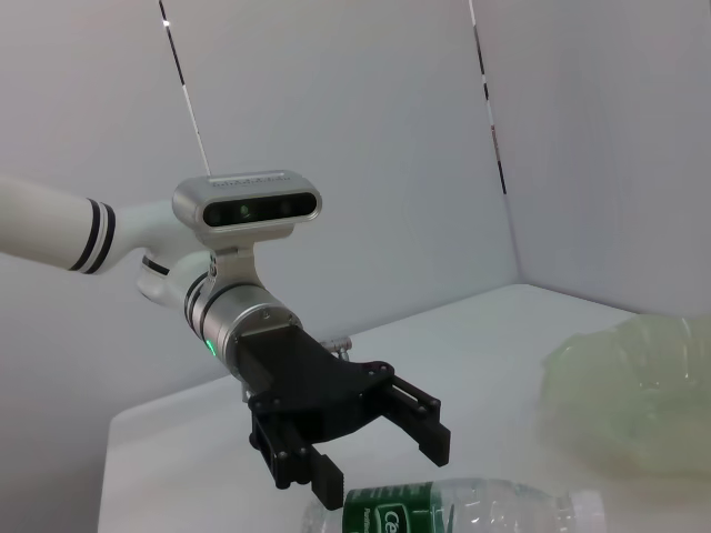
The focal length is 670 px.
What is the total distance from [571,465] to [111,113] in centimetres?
63.3

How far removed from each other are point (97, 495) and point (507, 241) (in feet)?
2.153

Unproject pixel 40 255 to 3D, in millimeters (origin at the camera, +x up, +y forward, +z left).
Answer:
(9, 482, 229)

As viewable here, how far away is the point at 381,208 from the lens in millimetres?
923

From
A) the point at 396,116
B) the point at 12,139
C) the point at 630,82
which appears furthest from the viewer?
the point at 396,116

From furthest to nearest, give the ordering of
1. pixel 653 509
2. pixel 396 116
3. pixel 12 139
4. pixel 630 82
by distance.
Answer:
pixel 396 116
pixel 12 139
pixel 630 82
pixel 653 509

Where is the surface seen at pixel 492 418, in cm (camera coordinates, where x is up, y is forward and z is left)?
(-13.4, 60.3, -11.6)

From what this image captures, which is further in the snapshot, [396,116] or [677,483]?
[396,116]

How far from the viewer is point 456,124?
0.930 m

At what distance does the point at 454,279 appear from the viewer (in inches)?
38.62

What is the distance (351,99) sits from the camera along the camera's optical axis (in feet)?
2.889

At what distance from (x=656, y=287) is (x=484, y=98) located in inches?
14.04

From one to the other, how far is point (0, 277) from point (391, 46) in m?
0.557

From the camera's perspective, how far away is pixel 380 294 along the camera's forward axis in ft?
3.119

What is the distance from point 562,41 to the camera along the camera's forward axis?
753 mm

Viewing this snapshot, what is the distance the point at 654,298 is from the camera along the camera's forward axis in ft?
2.451

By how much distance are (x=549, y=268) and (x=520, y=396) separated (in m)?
0.337

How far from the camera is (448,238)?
0.963 m

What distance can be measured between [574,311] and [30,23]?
2.353ft

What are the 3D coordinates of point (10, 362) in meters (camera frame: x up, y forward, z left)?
(-0.113, 0.811, 0.421)

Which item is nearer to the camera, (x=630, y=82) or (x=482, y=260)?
(x=630, y=82)

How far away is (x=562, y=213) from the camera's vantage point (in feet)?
2.808
